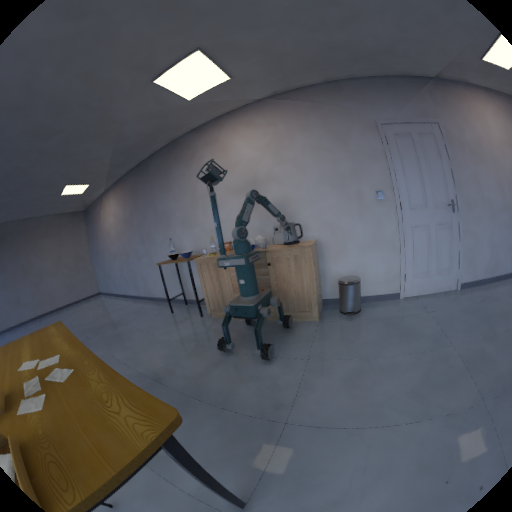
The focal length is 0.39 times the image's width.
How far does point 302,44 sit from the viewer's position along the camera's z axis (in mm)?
1047

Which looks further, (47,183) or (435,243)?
(47,183)

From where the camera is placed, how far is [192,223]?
278.3cm

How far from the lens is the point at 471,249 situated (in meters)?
1.362

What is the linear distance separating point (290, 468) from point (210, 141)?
128.46 inches

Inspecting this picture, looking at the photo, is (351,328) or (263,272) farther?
(263,272)

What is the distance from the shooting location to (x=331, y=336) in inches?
62.68

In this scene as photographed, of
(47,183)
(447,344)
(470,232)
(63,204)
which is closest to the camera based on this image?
(447,344)

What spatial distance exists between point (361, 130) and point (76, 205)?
6.462m

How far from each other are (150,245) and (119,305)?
1646 millimetres

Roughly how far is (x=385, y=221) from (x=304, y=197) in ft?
3.085

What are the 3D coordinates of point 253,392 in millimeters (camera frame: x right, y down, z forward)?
(-17, 908, 1115)

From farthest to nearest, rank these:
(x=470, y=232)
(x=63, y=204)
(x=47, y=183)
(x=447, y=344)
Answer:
(x=63, y=204) > (x=47, y=183) > (x=470, y=232) > (x=447, y=344)

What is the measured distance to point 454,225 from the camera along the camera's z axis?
56.69 inches

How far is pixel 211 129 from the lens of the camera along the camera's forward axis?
7.743 ft

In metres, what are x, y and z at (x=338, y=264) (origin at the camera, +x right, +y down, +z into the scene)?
(0.923, 0.095, 2.106)

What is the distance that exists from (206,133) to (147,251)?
231.5 cm

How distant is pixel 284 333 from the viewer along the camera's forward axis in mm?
1825

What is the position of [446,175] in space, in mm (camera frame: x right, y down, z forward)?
(2122, -897, 1368)

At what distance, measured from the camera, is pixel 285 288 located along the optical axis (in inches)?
77.66

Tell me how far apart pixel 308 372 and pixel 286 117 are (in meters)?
2.578

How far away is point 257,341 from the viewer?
1472 millimetres

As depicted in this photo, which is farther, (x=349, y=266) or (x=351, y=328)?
(x=349, y=266)
